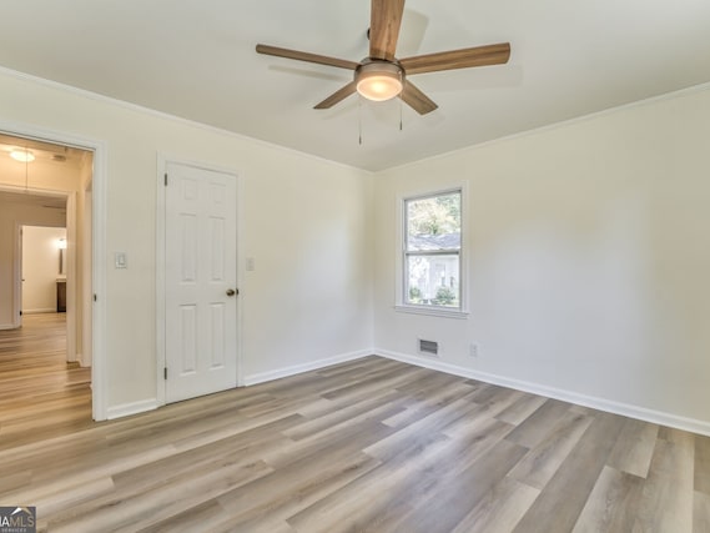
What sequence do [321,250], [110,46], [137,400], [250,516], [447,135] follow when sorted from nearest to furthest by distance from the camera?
[250,516], [110,46], [137,400], [447,135], [321,250]

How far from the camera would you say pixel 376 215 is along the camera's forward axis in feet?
15.8

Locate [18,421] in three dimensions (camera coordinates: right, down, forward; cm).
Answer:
(-256, 118, 268)

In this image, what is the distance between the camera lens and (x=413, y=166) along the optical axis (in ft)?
14.3

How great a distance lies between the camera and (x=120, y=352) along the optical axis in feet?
9.30

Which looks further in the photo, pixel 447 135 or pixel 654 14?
pixel 447 135

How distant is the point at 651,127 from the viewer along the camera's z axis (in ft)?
8.96

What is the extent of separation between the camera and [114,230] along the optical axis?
282 centimetres

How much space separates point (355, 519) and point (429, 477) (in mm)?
549

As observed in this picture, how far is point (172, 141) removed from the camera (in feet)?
10.2

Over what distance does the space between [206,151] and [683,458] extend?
14.0 feet

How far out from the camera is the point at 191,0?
1.77 m

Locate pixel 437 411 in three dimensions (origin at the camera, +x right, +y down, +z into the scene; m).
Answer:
(0.68, 1.20, 2.92)

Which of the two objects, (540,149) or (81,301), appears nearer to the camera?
(540,149)

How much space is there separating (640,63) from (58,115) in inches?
159

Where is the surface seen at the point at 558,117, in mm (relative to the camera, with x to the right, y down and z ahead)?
(1769, -1292, 3057)

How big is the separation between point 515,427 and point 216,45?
3279 millimetres

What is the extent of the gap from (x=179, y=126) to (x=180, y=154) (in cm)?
24

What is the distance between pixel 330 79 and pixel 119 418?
9.88 feet

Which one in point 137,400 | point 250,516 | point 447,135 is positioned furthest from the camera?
point 447,135

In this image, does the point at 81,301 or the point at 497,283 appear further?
the point at 81,301

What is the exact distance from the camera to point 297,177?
4005mm

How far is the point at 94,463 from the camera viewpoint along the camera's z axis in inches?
83.1
